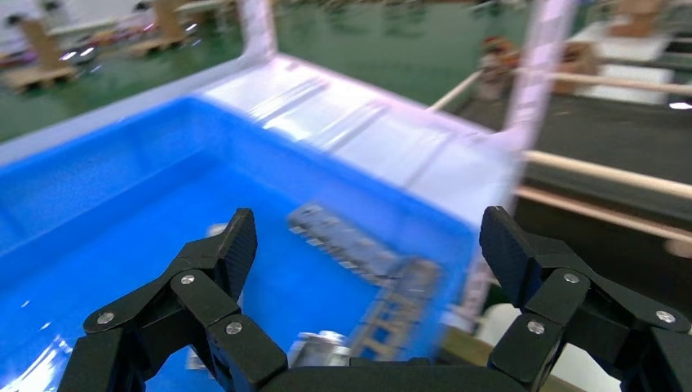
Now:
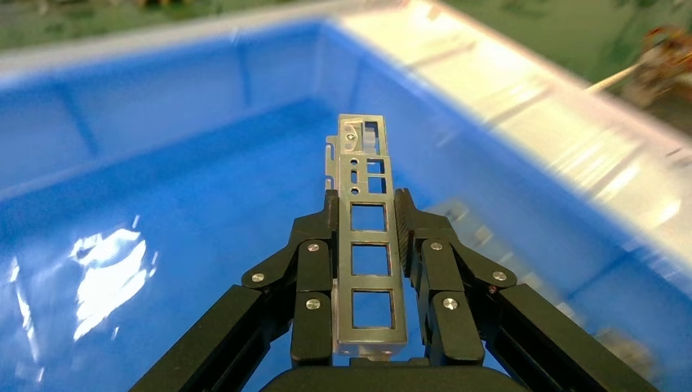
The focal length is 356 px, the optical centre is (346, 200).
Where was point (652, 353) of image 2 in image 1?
[436, 263]
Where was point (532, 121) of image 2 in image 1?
[374, 134]
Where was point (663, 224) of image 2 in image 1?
[465, 186]
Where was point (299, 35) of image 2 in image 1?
[174, 110]
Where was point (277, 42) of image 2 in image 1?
[156, 119]
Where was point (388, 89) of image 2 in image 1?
[247, 137]
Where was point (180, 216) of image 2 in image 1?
[105, 264]
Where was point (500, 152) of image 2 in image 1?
[324, 164]
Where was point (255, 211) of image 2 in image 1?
[165, 246]
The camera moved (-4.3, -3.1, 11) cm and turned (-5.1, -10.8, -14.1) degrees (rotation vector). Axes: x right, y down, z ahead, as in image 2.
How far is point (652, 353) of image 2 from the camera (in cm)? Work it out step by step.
In image 1: (436, 263)
Lens distortion: small
Without the rotation = (436, 263) rotated by (5.1, 10.8, 14.1) degrees = (494, 263)
Parallax in x = 494 − 652 = -158 px
Pixels from centre = 494 − 346 = 148 px
Depth = (focal length × move right − pixels from centre × move ahead) ÷ parallax = (356 × (-4.3) − 148 × 11) ÷ (-158) = (-1530.8 − 1628) ÷ (-158) = -3158.8 ÷ (-158) = 20.0 cm
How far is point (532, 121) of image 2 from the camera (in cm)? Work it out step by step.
In image 1: (374, 134)
Lens distortion: small
Without the rotation = (374, 134) rotated by (5.1, 10.8, 14.1) degrees = (464, 116)
Parallax in x = 464 − 532 = -68 px
Pixels from centre = 464 − 346 = 118 px
Depth = (focal length × move right − pixels from centre × move ahead) ÷ parallax = (356 × (-4.3) − 118 × 11) ÷ (-68) = (-1530.8 − 1298) ÷ (-68) = -2828.8 ÷ (-68) = 41.6 cm
